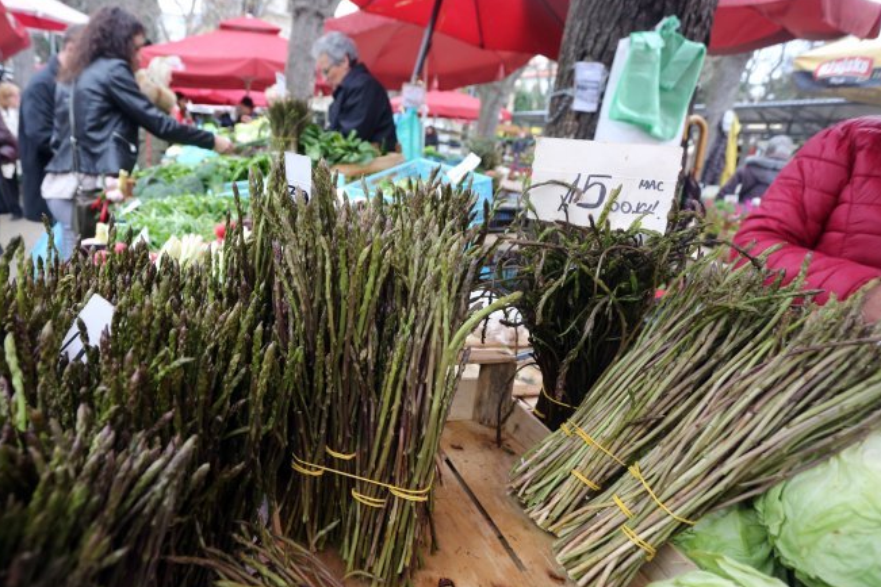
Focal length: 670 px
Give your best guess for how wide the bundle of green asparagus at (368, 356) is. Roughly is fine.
160 millimetres.
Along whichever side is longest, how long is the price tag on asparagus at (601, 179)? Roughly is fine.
175 millimetres.
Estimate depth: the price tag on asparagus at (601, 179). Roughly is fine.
820 millimetres.
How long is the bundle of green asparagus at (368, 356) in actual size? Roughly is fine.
344 millimetres.
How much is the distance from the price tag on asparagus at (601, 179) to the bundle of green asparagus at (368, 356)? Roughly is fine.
424 millimetres.
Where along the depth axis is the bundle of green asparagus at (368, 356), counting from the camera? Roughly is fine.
586 millimetres.
